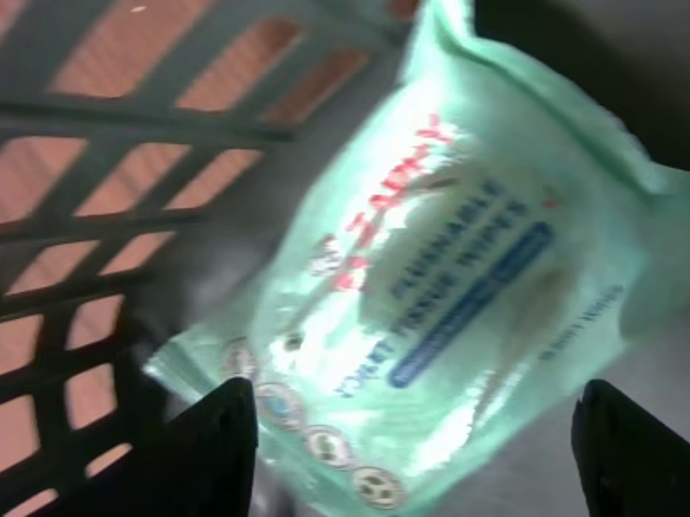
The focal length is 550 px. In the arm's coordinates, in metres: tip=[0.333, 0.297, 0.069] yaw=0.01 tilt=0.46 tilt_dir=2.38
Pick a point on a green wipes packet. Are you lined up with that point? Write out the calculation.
Green wipes packet: at (499, 245)
Where the gripper would land: (442, 360)
Offset right in the picture ≈ 0.011 m
Offset up in the picture ≈ 0.026 m
Picture right, in the arm's axes = (cos(yaw), sin(yaw)) = (cos(0.01), sin(0.01)) = (1.000, 0.010)
Picture up, in the arm's axes = (-sin(yaw), cos(yaw)) = (-0.010, 1.000)
Move = offset right * picture right + offset up * picture up = 0.011 * (1.000, 0.010) + 0.026 * (-0.010, 1.000) = (0.011, 0.026) m
Target = tip + move = (0.333, 0.297) + (0.011, 0.026) = (0.344, 0.323) m
Distance to move = sqrt(0.011^2 + 0.026^2) = 0.028 m
Lined up (within 0.02 m)? 0.028 >= 0.02, so no
